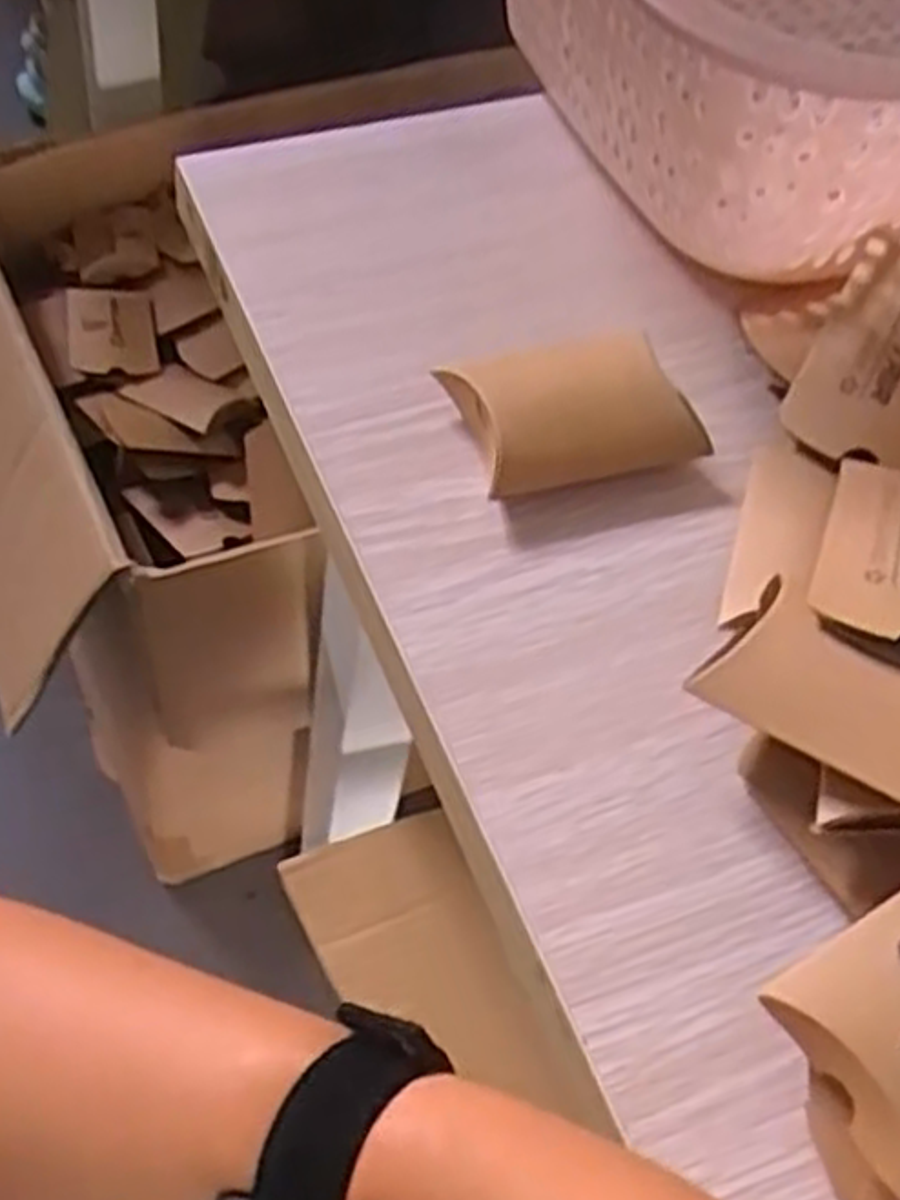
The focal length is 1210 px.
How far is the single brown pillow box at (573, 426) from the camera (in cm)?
39.5
